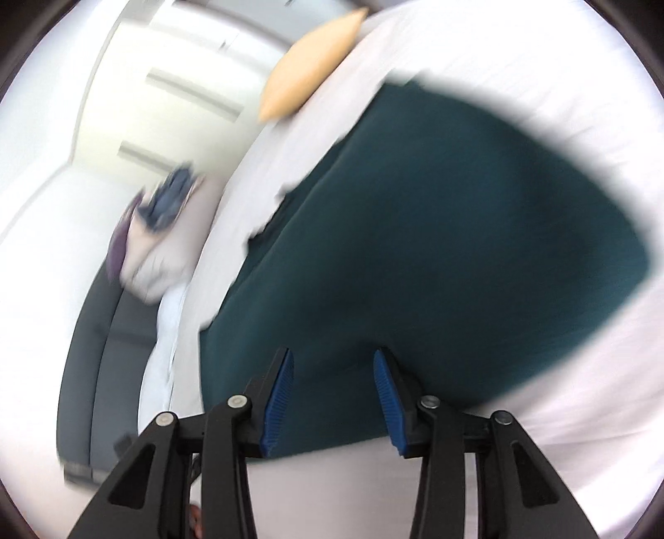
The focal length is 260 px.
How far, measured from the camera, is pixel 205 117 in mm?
1588

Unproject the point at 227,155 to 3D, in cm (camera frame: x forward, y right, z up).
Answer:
(192.7, -94.4, 118.6)

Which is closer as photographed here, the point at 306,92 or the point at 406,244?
the point at 406,244

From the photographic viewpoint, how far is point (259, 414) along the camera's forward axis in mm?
74

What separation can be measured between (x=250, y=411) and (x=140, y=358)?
1.602 m

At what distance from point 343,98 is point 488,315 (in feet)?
1.310

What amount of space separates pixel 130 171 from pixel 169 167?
47.3cm

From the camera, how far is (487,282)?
10.1 centimetres

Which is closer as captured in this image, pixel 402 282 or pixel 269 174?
pixel 402 282

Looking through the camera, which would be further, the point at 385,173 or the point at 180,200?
the point at 180,200

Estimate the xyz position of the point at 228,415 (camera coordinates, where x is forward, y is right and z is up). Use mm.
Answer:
(71, -34, -41)

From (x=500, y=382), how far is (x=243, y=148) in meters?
2.383

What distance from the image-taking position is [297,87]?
0.471 meters

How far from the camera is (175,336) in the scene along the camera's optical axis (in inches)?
39.67

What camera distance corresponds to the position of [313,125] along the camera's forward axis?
39.1 cm

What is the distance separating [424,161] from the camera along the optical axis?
13.6 cm

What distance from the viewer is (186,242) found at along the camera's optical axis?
42.94 inches
